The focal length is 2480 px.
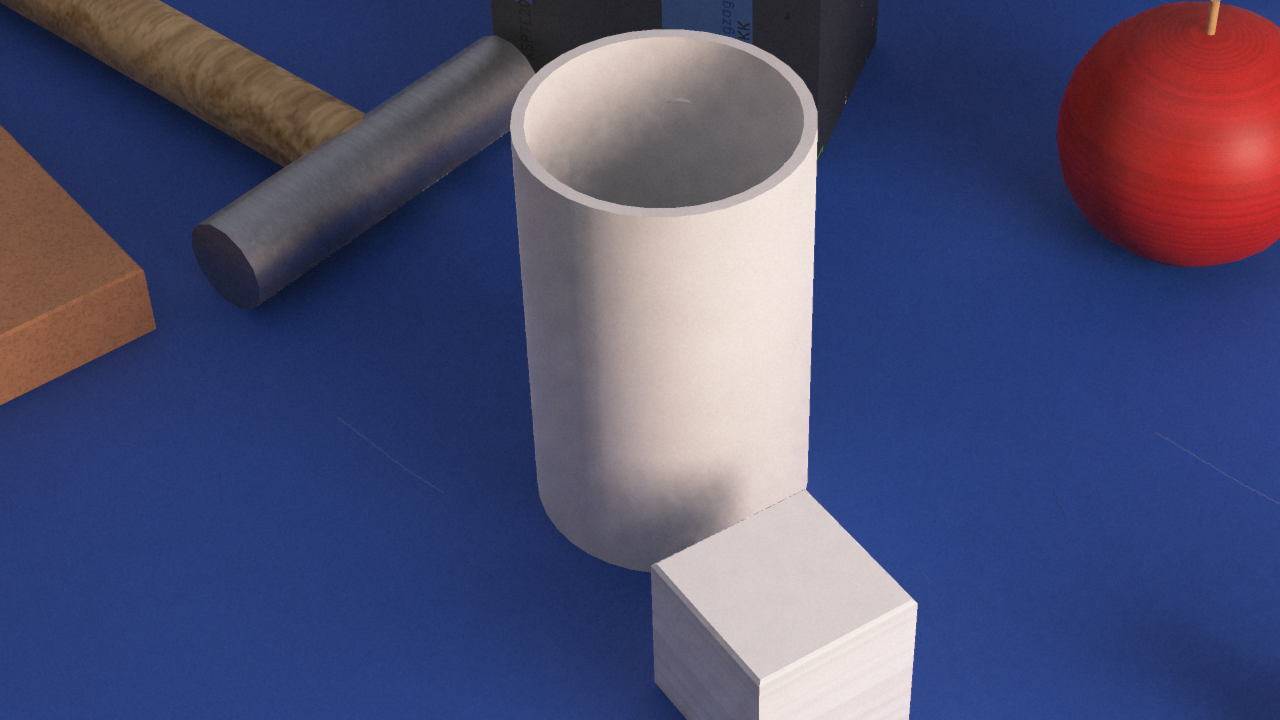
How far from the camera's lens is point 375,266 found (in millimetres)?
682

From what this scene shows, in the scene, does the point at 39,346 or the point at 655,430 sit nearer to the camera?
the point at 655,430

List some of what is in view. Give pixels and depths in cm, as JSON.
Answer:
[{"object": "hammer", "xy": [296, 132], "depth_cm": 69.2}, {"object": "cube", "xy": [782, 623], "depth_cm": 52.9}]

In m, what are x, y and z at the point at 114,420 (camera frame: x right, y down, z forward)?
(-0.136, 0.016, 0.640)

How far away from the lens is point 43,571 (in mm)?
602

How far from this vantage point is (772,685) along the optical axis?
1.705 feet

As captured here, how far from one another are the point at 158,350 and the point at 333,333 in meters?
0.047

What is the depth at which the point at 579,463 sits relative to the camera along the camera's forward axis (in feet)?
1.907

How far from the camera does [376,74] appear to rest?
0.747 m

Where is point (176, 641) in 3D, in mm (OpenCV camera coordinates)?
(-109, 66, 584)

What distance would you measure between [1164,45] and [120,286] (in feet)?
0.913

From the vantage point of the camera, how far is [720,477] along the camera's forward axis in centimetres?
57.6

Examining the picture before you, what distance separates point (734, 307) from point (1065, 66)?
9.38 inches

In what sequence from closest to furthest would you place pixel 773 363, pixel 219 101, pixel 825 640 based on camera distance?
pixel 825 640 → pixel 773 363 → pixel 219 101

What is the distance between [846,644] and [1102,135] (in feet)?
0.593

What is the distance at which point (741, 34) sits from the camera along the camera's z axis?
0.686 metres

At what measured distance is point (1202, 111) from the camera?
62.7cm

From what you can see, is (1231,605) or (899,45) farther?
(899,45)
